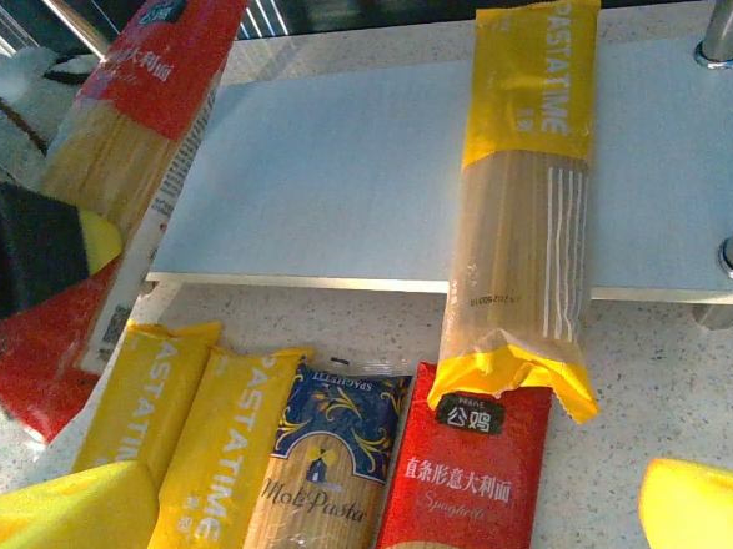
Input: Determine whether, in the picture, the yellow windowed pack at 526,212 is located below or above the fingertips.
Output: In the picture, the yellow windowed pack at 526,212 is above the fingertips.
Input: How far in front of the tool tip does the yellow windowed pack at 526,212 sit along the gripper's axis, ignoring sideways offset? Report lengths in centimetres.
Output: 19.5 centimetres more.
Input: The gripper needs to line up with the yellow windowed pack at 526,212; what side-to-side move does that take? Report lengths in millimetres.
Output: Something like 73 millimetres right.
